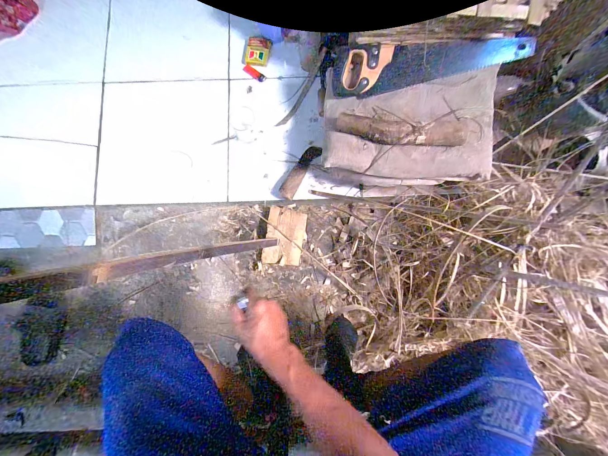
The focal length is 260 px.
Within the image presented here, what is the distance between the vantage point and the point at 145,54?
82.5 cm

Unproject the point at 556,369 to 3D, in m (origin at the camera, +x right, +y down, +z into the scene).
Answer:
(0.566, 0.317, 0.573)

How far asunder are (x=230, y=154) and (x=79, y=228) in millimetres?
503

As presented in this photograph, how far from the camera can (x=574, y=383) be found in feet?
1.913

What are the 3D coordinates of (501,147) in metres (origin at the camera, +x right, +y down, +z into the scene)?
(0.503, -0.205, 0.653)

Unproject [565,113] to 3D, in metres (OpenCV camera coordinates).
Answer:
(0.618, -0.270, 0.604)

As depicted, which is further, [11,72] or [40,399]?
[11,72]

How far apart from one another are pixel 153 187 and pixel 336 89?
59.8cm

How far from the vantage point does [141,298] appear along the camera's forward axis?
2.582 feet

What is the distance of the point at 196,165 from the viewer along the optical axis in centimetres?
77.0

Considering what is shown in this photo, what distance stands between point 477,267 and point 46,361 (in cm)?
124.8

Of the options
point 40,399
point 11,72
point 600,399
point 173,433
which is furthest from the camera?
point 11,72

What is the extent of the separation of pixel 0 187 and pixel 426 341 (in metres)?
1.366

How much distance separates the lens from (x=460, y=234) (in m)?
0.600

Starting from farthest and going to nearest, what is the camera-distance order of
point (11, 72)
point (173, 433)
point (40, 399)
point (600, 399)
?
point (11, 72)
point (40, 399)
point (600, 399)
point (173, 433)

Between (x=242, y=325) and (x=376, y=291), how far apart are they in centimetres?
45.0

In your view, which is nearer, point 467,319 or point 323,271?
point 467,319

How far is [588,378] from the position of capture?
1.844ft

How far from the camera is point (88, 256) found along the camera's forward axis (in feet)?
2.570

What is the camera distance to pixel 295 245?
75.0 centimetres

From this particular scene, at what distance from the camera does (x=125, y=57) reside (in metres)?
0.819

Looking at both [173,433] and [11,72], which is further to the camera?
[11,72]

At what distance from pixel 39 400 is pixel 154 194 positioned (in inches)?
25.91
